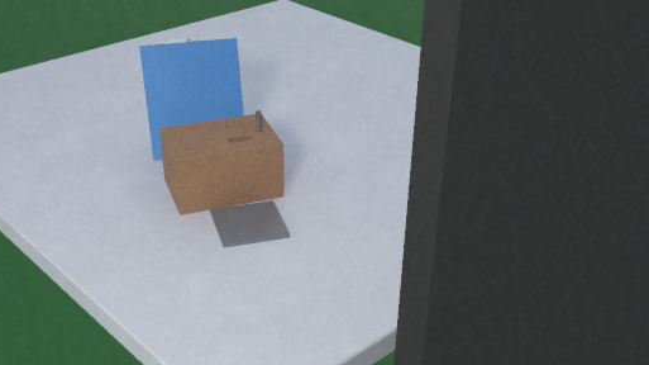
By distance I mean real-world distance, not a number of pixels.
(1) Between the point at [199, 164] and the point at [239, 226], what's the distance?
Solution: 3.4 inches
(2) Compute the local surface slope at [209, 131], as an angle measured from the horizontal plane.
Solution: 0 deg
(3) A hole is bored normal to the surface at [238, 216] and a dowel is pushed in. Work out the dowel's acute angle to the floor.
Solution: 90 deg
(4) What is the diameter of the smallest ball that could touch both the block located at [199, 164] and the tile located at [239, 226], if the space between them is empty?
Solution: 0.3 inches
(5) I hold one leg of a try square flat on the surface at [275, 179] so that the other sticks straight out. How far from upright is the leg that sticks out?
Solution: 90 deg
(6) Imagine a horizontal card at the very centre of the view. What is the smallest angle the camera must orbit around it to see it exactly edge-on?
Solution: 29 deg
